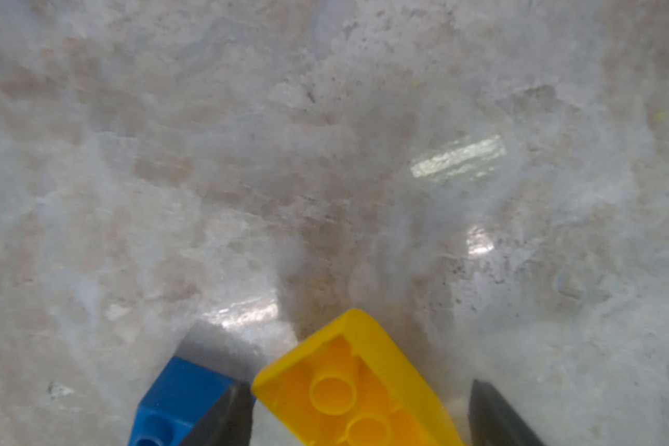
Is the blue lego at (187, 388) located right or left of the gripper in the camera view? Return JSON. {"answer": "left"}
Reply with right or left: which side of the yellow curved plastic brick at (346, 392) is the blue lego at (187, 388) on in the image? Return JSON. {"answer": "left"}
